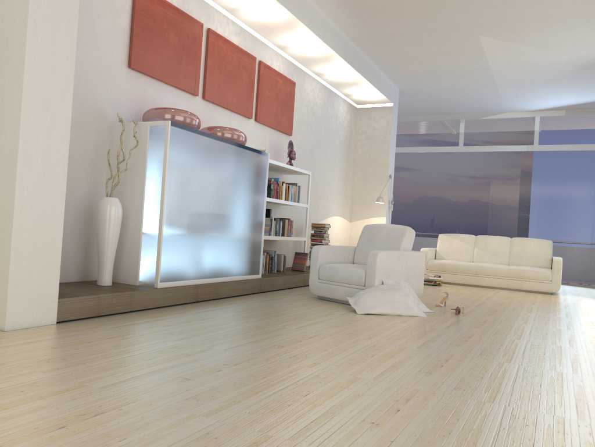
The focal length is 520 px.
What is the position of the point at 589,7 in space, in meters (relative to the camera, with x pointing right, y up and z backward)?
(3.46, 2.56, -6.11)

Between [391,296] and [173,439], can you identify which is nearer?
[173,439]

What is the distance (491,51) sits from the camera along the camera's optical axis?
25.3 feet

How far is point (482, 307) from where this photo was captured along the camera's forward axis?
5.79 meters

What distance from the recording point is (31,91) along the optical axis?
3.14 m

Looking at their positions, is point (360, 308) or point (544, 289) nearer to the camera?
point (360, 308)

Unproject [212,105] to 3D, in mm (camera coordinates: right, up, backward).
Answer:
(-976, 1350, -5911)

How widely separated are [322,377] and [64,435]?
1236mm

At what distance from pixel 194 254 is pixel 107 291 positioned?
95 cm

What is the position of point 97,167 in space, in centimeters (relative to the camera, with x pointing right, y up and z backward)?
(-174, 48, -450)

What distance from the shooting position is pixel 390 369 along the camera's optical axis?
9.08 ft

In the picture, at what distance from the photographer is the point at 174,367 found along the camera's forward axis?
8.33 ft

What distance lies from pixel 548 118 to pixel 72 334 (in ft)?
35.8

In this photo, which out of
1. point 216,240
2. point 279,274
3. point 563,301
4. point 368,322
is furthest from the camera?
point 563,301

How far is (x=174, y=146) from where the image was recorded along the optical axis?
436cm

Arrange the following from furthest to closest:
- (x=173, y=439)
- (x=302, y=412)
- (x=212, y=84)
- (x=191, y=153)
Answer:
1. (x=212, y=84)
2. (x=191, y=153)
3. (x=302, y=412)
4. (x=173, y=439)

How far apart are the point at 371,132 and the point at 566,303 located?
469 centimetres

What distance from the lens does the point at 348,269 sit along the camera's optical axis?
206 inches

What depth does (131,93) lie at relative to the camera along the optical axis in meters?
4.80

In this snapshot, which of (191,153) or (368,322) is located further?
(191,153)

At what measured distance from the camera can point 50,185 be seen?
3284mm

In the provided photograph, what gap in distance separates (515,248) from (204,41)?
19.9 ft

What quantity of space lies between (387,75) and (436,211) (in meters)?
8.57
